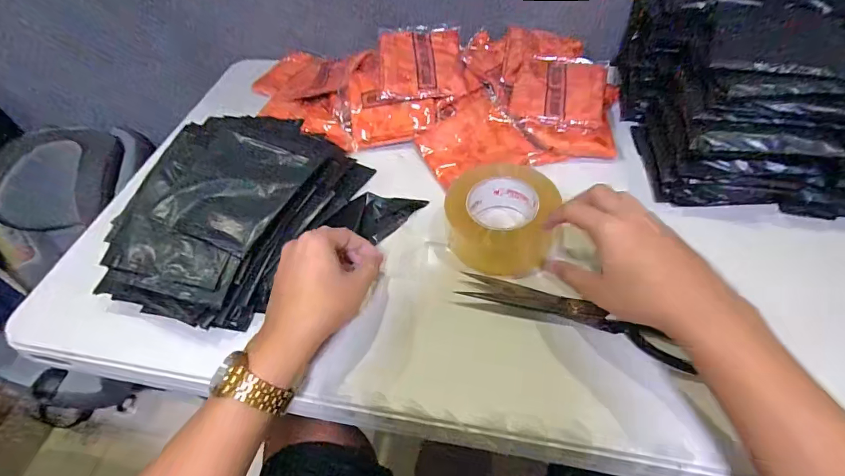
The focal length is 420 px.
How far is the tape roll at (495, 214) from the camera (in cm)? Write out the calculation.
Opposite edges: (444, 203), (562, 203)
Physical span: about 13.3 cm
Span in the image = 562 - 444 = 118 px
Distance from the camera = focal length * physical span / span in the image = 420 * 13.3 / 118 = 47.3 cm
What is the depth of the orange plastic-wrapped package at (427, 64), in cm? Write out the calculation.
Opposite edges: (379, 65), (464, 65)
Physical span: about 12.5 cm
Span in the image = 464 - 379 = 85 px
Distance from the camera = focal length * physical span / span in the image = 420 * 12.5 / 85 = 61.8 cm
